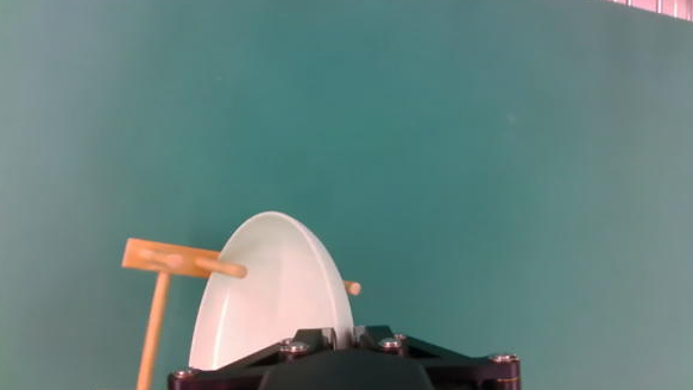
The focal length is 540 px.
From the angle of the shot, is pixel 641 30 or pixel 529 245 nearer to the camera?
pixel 529 245

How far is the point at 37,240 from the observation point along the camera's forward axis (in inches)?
17.51

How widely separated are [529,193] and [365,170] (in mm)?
174

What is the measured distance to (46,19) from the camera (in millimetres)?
467

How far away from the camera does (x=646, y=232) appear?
0.57 m

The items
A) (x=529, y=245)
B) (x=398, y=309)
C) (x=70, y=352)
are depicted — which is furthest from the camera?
(x=529, y=245)

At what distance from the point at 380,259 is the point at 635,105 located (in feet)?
1.10

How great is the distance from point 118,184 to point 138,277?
81mm

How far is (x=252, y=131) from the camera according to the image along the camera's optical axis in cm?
49.4

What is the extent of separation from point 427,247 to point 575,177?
18.2 cm

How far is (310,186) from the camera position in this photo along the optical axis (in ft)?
1.64

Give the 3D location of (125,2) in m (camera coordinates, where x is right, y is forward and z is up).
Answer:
(-0.198, 0.483, 0.171)

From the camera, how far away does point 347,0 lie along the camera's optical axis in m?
0.53

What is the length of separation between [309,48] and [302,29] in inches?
0.77

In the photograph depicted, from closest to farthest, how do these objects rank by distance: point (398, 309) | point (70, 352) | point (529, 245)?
point (70, 352), point (398, 309), point (529, 245)

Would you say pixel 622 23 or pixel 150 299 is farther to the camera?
pixel 622 23

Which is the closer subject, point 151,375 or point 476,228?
point 151,375

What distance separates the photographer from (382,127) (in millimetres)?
522

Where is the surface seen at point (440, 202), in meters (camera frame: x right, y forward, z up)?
(0.092, 0.526, -0.008)

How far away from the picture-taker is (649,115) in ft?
1.94

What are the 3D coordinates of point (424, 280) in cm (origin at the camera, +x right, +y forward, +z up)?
(7.5, 51.4, -8.2)

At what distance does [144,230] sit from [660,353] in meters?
0.53

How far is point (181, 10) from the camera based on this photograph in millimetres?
494
